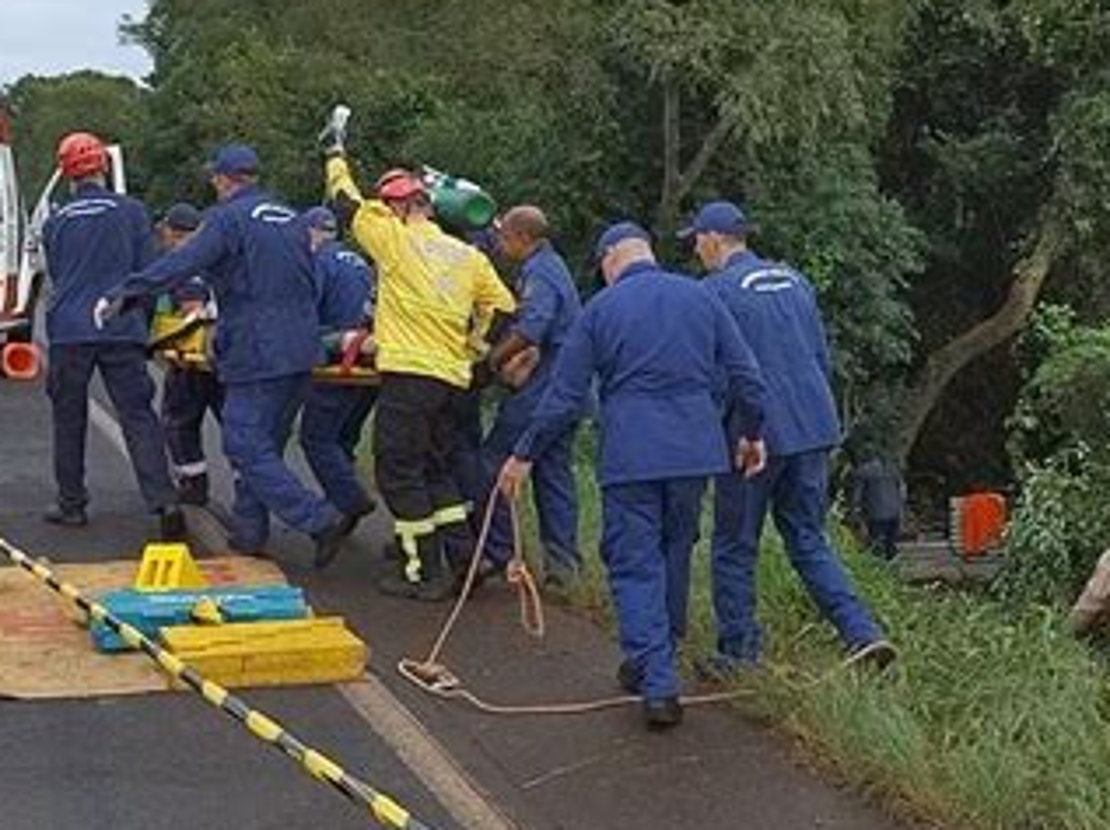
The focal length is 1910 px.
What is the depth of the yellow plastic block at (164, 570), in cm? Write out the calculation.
Edges: (133, 580), (205, 580)
True size ≈ 29.4 cm
Size in pixels = 205 - 133 = 72 px
Distance from the camera = focal length * true size / size in pixels = 1910 * 29.4 / 72 = 779.9 cm
